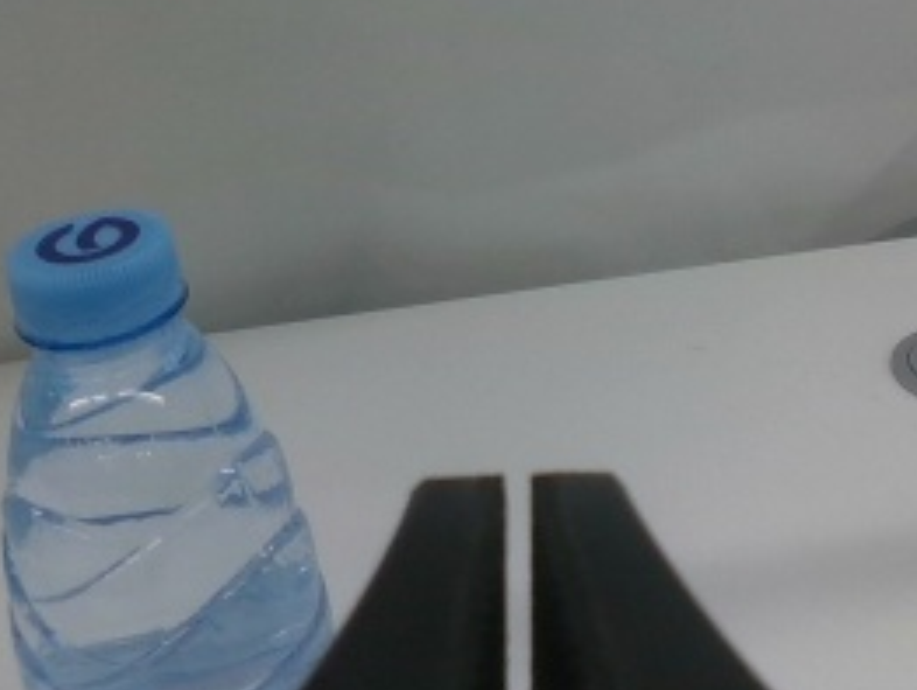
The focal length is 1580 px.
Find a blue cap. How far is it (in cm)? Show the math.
Pixel: (99, 288)
Endpoints: (11, 295), (176, 262)
Span in pixels = √((176 − 11)² + (295 − 262)²) = 168 px
Actual span ≈ 2.9 cm
Depth = focal length × actual span ÷ span in pixels = 1580 × 2.9 ÷ 168 = 27.3 cm
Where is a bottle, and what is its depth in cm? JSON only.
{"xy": [169, 600], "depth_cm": 28.8}
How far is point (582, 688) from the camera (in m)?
0.085
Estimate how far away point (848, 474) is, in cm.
47.8
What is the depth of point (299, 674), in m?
0.308
